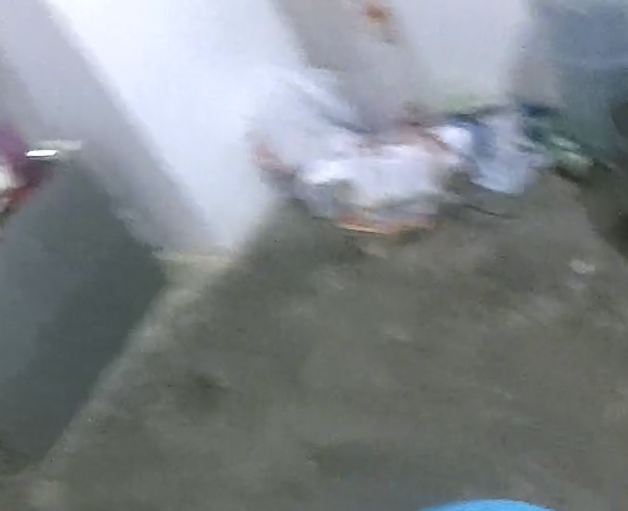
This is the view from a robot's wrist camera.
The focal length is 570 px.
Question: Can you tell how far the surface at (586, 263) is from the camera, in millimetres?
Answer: approx. 958 millimetres

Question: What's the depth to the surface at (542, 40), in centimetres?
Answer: approx. 106.1 centimetres

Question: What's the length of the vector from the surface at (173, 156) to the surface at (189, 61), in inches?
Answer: approx. 10.3 inches

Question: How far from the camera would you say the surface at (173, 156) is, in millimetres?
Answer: approx. 1374 millimetres

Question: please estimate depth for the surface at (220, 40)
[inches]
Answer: approx. 58.2 inches

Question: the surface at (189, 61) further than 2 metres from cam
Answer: nope

